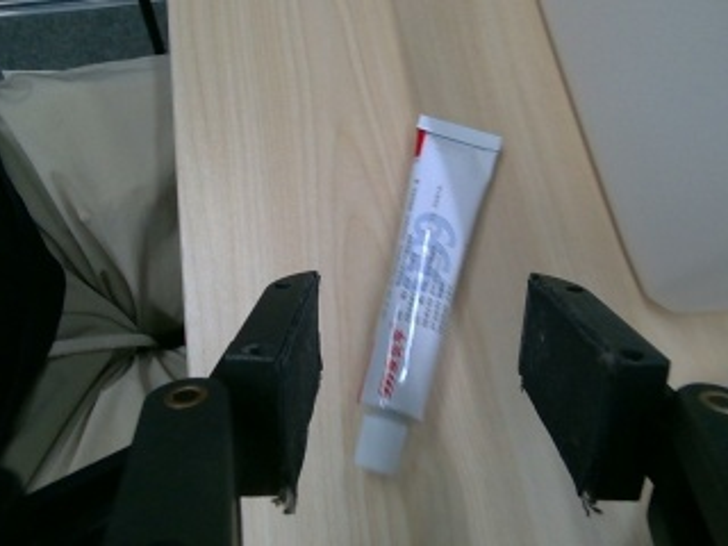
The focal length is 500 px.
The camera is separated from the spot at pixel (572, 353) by 7.7 cm.
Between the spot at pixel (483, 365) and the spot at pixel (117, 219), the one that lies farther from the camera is the spot at pixel (117, 219).
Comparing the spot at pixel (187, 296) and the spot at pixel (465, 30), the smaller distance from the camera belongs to the spot at pixel (187, 296).
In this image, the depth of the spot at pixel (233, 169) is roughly 20.3 cm.
